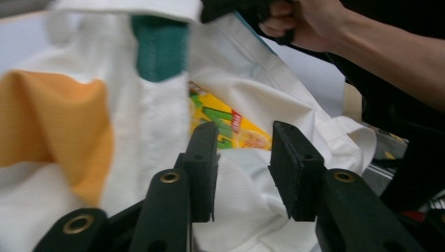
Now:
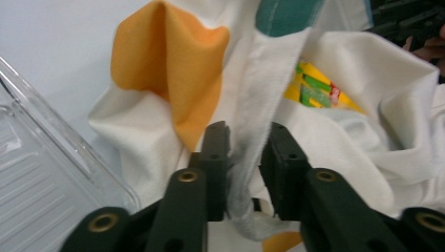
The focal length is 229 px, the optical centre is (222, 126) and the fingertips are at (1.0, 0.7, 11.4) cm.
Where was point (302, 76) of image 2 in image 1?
[202, 109]
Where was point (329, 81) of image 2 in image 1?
[229, 108]
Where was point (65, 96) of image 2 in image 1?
out of view
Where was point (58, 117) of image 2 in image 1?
out of view
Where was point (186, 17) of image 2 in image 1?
[51, 79]
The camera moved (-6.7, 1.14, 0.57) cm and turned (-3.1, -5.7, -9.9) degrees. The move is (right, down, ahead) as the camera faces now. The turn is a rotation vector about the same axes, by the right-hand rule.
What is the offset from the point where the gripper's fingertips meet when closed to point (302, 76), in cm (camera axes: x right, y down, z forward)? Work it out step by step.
Same point in image 1: (202, 109)
Lens distortion: small
Without the rotation = (202, 109) rotated by (3.1, 5.7, 9.9) degrees = (229, 95)
Disparity in x = 229 − 302 = -73 px
Pixels from centre = 229 − 222 = 7 px
Depth = (focal length × move right − pixels from centre × move ahead) ÷ disparity = (229 × (-6.7) − 7 × 0.57) ÷ (-73) = (-1534.3 − 3.99) ÷ (-73) = -1538.29 ÷ (-73) = 21.1 cm
Right of the camera = (x − centre x) × depth ÷ focal length = (302 − 222) × 21.1 ÷ 229 = 7.4 cm
Down from the camera = (y − centre y) × depth ÷ focal length = (76 − 126) × 21.1 ÷ 229 = -4.6 cm
From the fingertips = (right, down, depth) − fingertips = (7.4, -4.6, 21.1) − (1.0, 0.7, 11.4) = (6.4, -5.3, 9.7) cm
Between the fingers? no
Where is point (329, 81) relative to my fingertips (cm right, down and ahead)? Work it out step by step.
Same point in image 1: (229, 108)
Lens distortion: small
Without the rotation = (229, 108) rotated by (3.1, 5.7, 9.9) degrees = (256, 99)
Disparity in x = 256 − 329 = -73 px
Pixels from centre = 256 − 222 = 34 px
Depth = (focal length × move right − pixels from centre × move ahead) ÷ disparity = (229 × (-6.7) − 34 × 0.57) ÷ (-73) = (-1534.3 − 19.38) ÷ (-73) = -1553.68 ÷ (-73) = 21.3 cm
Right of the camera = (x − centre x) × depth ÷ focal length = (329 − 222) × 21.3 ÷ 229 = 10.0 cm
Down from the camera = (y − centre y) × depth ÷ focal length = (81 − 126) × 21.3 ÷ 229 = -4.2 cm
From the fingertips = (right, down, depth) − fingertips = (10.0, -4.2, 21.3) − (1.0, 0.7, 11.4) = (9.0, -4.9, 9.9) cm
Between the fingers? no
